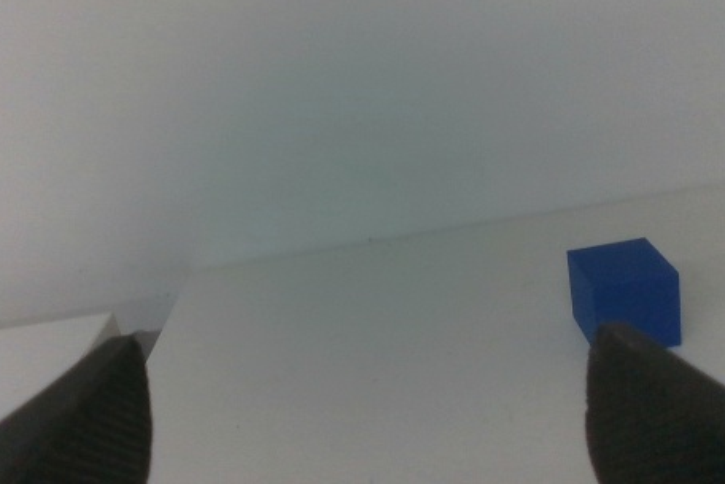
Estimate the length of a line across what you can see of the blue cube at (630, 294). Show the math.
Actual span ≈ 6.2 cm
Edges: (573, 298), (678, 291)
Apparent span = √((678 - 573)² + (298 - 291)²) = 105 px
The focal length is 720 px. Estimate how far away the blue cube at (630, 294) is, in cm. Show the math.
Depth = focal length · actual span / apparent span = 720 · 6.2 / 105 = 42.5 cm
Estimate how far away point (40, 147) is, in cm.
64.8
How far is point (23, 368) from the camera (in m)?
0.575
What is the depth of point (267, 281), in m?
0.638
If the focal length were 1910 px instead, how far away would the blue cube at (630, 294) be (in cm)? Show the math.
Depth = focal length · actual span / apparent span = 1910 · 6.2 / 105 = 112.8 cm
